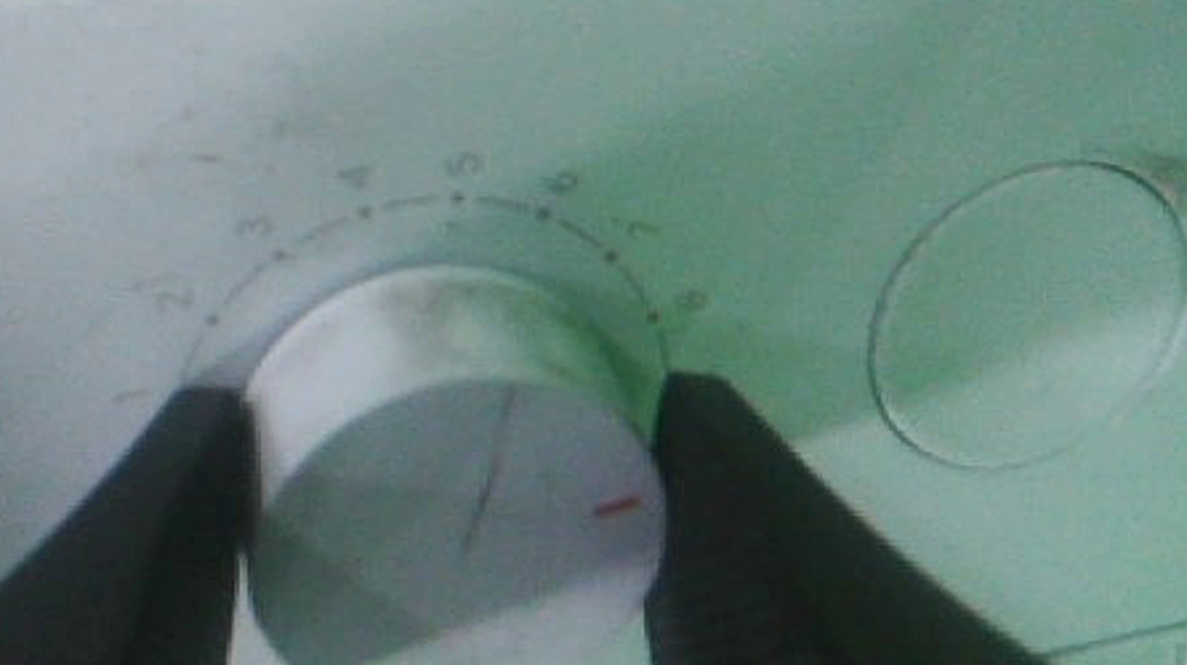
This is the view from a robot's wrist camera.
How wide should I open the fingers to get around the round flat button?
=> ~3.5 cm.
Guess how far the round flat button is from the lens.
=> ~13.5 cm.
